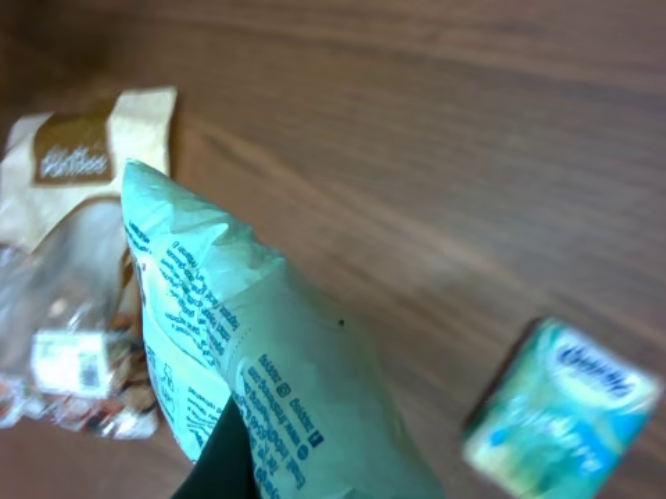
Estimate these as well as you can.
Would pixel (151,240) be farther from the viewpoint than pixel (29,387)? -> nope
Can you tell how far pixel (79,265) is from the camera? Tell me briefly. -> Pixel (79,265) sits 28.4 centimeters from the camera.
I need to know which is nearer the camera, pixel (633,164) or pixel (301,122). Tell me briefly. -> Of pixel (633,164) and pixel (301,122), the shallower in depth is pixel (633,164).
How far does the camera sit from pixel (251,212)? Tell me briefly. -> Pixel (251,212) has a depth from the camera of 27.6 centimeters.
How far is pixel (9,463) from where the picture was taken? Tell me briefly. -> Relative to the camera, pixel (9,463) sits at a depth of 31.0 centimeters.
Can you measure pixel (633,164) to pixel (251,212)? Tell me briefly. -> As the crow flies, pixel (633,164) to pixel (251,212) is 20.2 centimeters.
